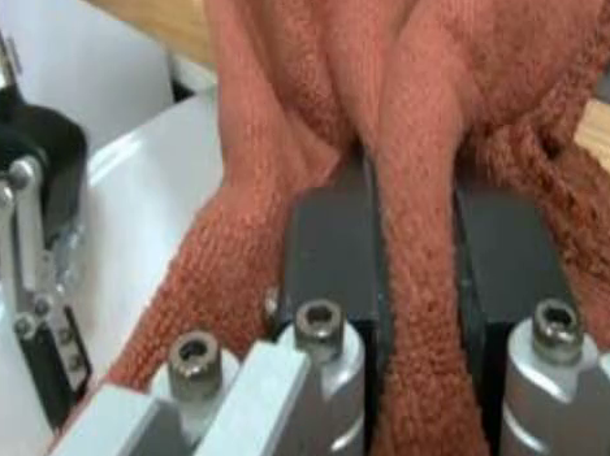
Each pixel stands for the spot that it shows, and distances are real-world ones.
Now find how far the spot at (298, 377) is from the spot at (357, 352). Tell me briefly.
It's about 14 mm.

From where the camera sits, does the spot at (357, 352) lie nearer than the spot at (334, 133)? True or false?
true

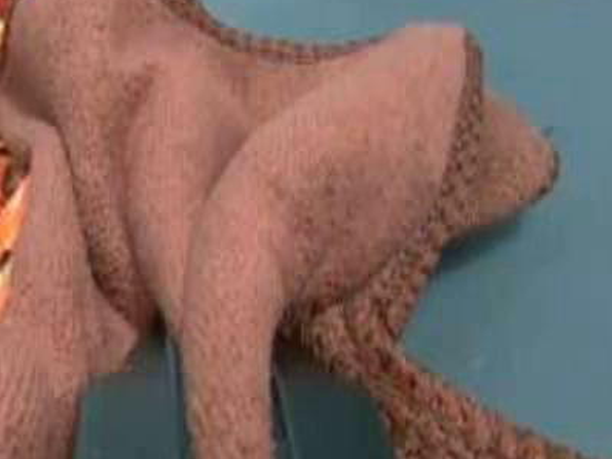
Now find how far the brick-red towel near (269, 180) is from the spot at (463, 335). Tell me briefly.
It's about 63 mm.

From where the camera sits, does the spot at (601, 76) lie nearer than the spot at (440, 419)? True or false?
false

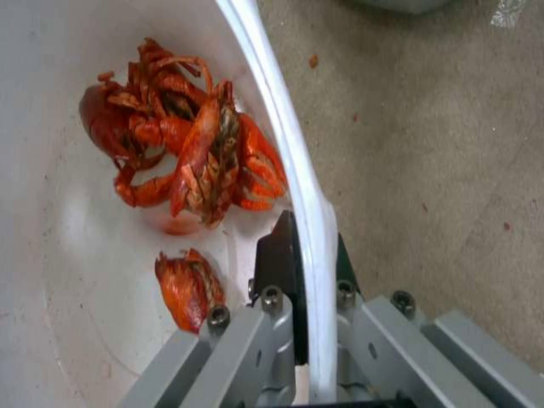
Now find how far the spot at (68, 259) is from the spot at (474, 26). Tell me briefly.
It's about 752 mm.

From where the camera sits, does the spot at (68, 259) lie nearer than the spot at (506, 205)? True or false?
true

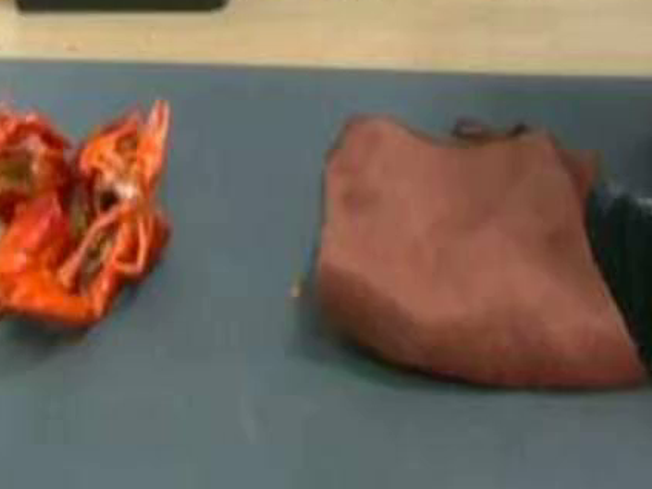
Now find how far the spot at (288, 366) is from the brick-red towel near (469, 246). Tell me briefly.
It's about 87 mm.

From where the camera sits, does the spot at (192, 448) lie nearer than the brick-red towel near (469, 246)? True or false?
true

